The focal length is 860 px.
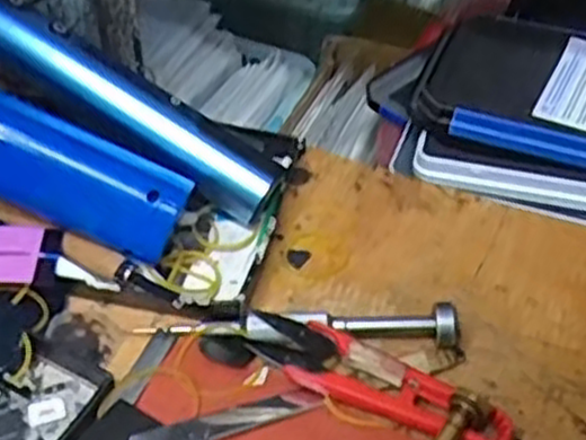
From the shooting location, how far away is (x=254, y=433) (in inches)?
11.81

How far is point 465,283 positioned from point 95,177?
0.509 ft

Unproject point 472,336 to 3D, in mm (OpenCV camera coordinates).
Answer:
(71, 46, 337)

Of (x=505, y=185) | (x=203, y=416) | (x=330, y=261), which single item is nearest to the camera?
(x=203, y=416)

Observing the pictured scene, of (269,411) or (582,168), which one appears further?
(582,168)

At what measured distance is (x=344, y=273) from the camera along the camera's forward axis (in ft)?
1.18

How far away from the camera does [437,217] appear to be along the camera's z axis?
1.248 feet

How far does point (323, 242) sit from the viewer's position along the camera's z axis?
1.211ft

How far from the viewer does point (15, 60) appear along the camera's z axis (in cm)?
36.0

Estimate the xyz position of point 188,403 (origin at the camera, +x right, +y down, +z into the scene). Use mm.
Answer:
(-37, 66, 307)

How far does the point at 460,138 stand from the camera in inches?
16.15

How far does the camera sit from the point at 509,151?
15.90 inches

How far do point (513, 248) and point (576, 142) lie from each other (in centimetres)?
6.1

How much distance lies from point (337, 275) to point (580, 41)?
193mm

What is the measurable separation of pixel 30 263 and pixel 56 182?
3.3 centimetres

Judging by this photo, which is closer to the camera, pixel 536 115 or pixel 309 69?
pixel 536 115

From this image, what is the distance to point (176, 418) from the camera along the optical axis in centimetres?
30.3

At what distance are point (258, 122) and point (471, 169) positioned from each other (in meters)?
0.20

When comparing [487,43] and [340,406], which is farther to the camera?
[487,43]

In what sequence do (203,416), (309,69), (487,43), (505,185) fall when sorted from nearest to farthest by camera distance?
(203,416)
(505,185)
(487,43)
(309,69)

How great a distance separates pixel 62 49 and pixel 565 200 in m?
0.24

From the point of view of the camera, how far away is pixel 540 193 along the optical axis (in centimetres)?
40.6

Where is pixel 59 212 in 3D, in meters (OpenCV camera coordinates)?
(-0.091, -0.003, 0.335)
